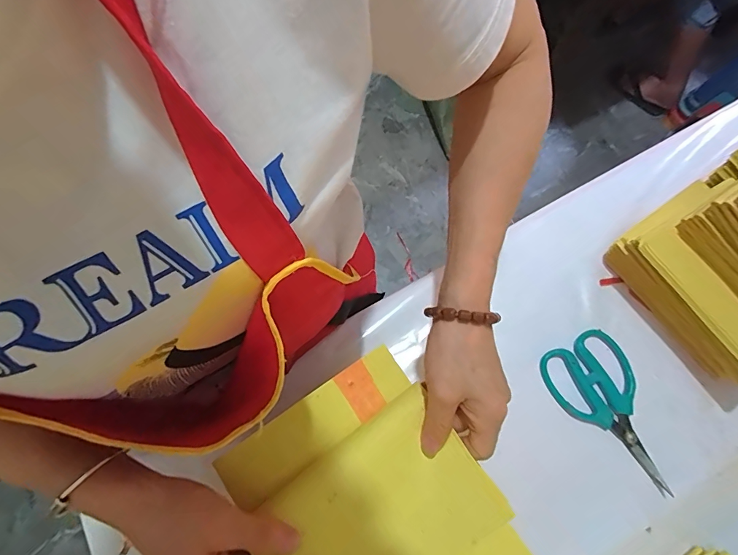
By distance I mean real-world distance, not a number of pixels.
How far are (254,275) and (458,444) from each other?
0.20 metres

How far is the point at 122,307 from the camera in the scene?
16.7cm

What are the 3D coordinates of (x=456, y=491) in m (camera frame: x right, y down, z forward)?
(0.062, 0.153, 0.294)

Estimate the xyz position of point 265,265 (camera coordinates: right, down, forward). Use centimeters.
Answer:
(-4.7, -0.5, 18.7)

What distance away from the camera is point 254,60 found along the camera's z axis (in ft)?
0.50

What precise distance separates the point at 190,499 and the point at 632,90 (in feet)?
6.48

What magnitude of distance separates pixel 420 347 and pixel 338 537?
0.644 ft

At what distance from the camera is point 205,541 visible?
248 millimetres

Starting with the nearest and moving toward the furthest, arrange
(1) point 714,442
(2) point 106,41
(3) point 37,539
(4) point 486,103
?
(2) point 106,41, (4) point 486,103, (1) point 714,442, (3) point 37,539

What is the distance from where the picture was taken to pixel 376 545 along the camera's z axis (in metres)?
0.28

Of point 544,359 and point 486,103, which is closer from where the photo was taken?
point 486,103

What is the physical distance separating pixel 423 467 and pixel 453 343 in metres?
0.10

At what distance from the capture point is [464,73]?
0.769 ft

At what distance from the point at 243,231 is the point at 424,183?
1.37m

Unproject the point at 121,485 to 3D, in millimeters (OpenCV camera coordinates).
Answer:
(-156, 131, 258)

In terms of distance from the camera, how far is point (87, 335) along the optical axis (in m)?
0.17

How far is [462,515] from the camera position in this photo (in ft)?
0.95

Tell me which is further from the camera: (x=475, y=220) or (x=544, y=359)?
(x=544, y=359)

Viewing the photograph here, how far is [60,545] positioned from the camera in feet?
3.84

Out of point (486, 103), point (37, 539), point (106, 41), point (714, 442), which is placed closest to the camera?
point (106, 41)

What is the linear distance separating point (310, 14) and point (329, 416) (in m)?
0.27

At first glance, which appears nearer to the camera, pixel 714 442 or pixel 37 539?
pixel 714 442

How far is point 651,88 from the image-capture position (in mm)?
1558
